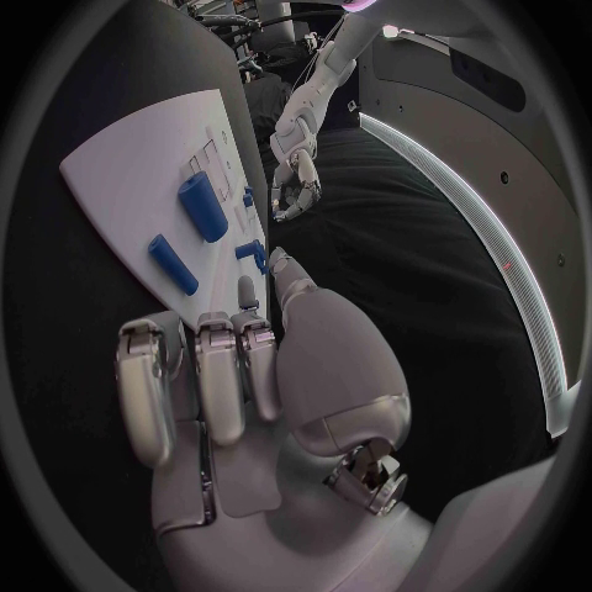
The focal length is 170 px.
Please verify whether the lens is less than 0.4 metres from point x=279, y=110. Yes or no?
no
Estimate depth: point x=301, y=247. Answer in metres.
0.90 metres
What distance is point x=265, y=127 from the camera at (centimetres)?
107 centimetres
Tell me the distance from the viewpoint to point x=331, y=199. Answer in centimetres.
107 centimetres
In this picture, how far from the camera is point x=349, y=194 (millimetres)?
1079 millimetres
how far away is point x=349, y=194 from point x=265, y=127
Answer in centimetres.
81 centimetres
